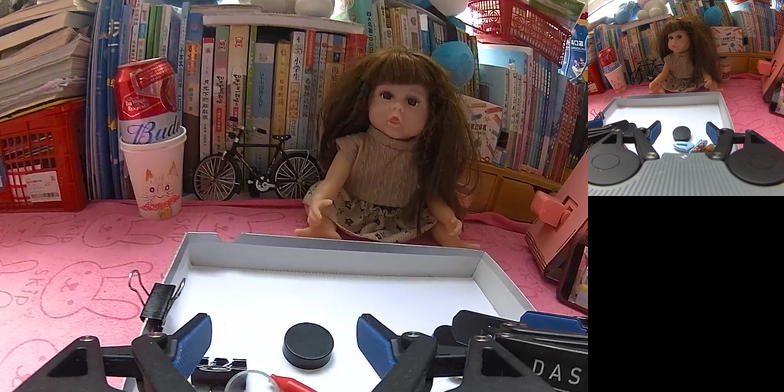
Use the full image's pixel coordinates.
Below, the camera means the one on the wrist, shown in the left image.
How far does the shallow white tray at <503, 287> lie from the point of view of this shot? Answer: 249 millimetres.
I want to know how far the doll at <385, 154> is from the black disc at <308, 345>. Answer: 230 millimetres.
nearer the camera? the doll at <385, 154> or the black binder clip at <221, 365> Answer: The black binder clip.
